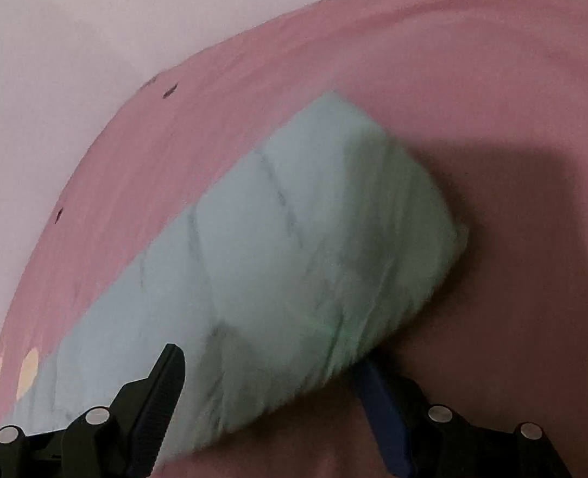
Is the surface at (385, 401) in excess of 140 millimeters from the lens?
No

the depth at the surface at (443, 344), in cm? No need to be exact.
10

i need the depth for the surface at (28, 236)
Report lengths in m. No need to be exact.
0.63

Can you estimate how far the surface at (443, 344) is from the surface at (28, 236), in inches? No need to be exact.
35

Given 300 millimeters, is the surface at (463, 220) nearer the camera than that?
Yes

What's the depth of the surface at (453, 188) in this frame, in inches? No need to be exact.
5

